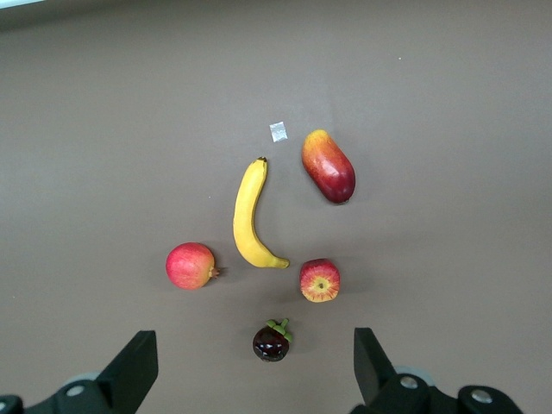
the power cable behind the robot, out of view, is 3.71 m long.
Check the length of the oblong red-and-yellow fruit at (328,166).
It's 11.5 cm long.

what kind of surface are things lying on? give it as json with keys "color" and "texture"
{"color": "grey", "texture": "smooth"}

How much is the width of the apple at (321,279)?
My estimate is 6.3 cm.

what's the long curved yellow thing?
a banana

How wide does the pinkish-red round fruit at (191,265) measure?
7.9 cm or so.

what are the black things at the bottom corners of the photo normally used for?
they're gripper fingers, used for grabbing and holding objects.

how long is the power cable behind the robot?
3.71 m

